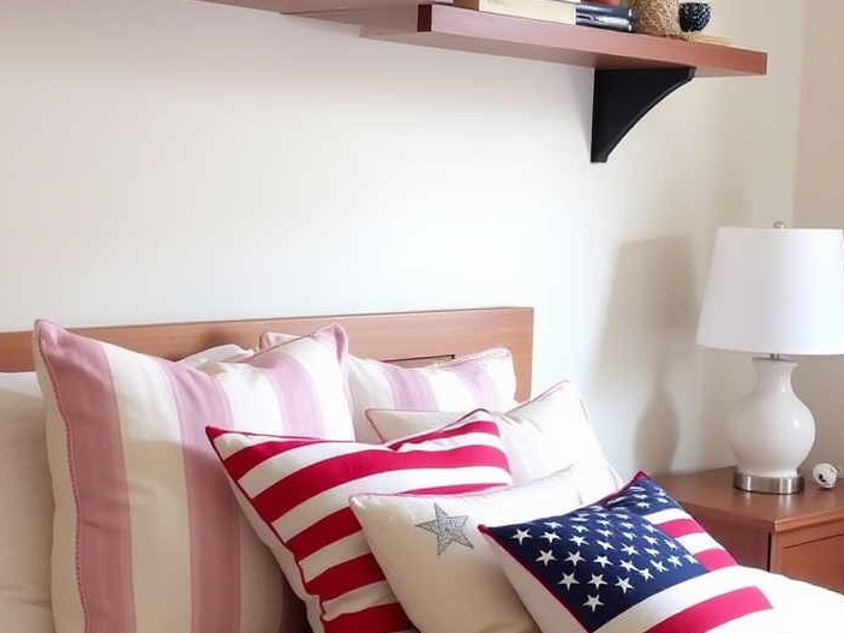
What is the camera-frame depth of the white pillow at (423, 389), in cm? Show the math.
Edges: (350, 396), (517, 388)
Physical size across the line of sight ≈ 24.9 cm
Size in pixels = √((517 − 350)² + (396 − 388)²) = 167 px
Focal length ≈ 1540 px
Depth = focal length × physical size ÷ size in pixels = 1540 × 24.9 ÷ 167 = 229.6 cm
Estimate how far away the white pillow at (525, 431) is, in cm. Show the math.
Edges: (379, 439), (586, 409)
Physical size across the line of sight ≈ 30.3 cm
Size in pixels = √((586 − 379)² + (439 − 409)²) = 209 px
Depth = focal length × physical size ÷ size in pixels = 1540 × 30.3 ÷ 209 = 223.3 cm
